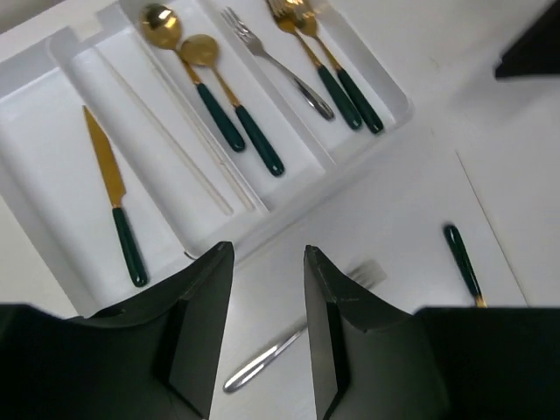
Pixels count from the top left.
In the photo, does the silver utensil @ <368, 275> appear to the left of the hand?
nope

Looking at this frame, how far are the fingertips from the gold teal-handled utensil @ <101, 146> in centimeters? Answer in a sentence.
The gold teal-handled utensil @ <101, 146> is located 27.5 cm from the end effector's fingertips.

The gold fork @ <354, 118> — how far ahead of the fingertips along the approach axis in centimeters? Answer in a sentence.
The gripper's remaining advance to be level with the gold fork @ <354, 118> is 22.6 cm.

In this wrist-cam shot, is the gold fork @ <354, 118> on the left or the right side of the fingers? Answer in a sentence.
With respect to the fingers, the gold fork @ <354, 118> is located on the right.

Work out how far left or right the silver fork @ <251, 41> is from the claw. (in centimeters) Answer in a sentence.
The lateral shift required before the jaws line up with the silver fork @ <251, 41> is 2.8 cm left.

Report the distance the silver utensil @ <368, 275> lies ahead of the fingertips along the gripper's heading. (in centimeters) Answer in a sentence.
Projected onto the approach axis, the distance from the fingertips to the silver utensil @ <368, 275> comes to 9.5 cm.

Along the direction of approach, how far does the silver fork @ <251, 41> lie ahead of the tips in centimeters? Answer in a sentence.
The fingertips would draw level with the silver fork @ <251, 41> after a forward move of 30.1 cm.

